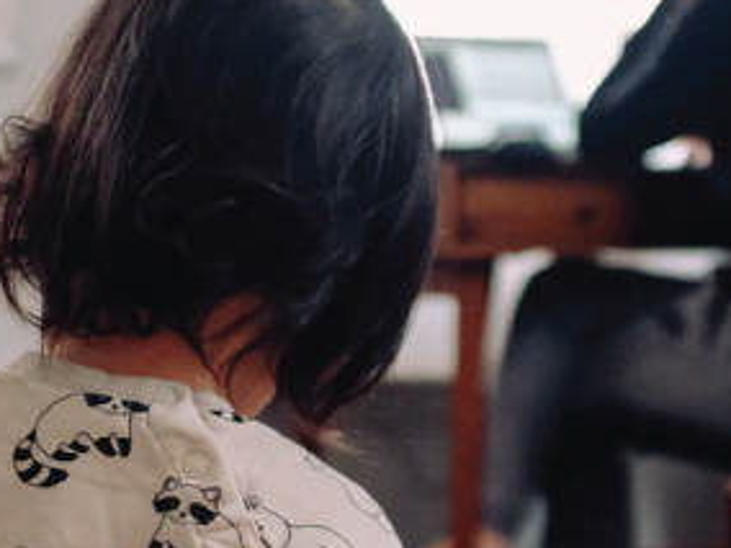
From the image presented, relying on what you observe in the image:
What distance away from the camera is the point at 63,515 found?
62 cm

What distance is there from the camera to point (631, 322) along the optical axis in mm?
1940

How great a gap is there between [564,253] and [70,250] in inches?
53.3

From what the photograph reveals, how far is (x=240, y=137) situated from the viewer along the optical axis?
0.67m

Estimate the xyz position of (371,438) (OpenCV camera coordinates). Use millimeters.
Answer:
(11, 268, 2445)

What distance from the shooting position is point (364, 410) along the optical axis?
7.87 feet

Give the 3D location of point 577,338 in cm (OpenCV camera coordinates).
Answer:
(28, 9, 199)

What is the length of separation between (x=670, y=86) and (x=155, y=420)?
1.41 meters

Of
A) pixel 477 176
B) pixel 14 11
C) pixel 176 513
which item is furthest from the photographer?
pixel 14 11

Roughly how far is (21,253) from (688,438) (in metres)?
1.33

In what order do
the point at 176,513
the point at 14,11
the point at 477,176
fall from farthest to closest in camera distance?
the point at 14,11 → the point at 477,176 → the point at 176,513

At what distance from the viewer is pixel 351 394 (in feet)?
2.56

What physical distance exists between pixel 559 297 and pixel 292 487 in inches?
56.0

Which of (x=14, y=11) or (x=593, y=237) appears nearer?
(x=593, y=237)

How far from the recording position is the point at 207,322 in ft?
2.28

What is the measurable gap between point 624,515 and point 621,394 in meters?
0.25

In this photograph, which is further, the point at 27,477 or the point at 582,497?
the point at 582,497

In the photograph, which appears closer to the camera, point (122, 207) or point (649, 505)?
point (122, 207)

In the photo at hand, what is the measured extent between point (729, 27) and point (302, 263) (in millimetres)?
1332

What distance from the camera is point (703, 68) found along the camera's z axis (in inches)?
74.9

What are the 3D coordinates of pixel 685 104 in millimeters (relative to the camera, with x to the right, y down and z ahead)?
(417, -221, 1921)

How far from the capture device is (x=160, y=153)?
0.66 metres

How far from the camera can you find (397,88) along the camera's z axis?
0.71m
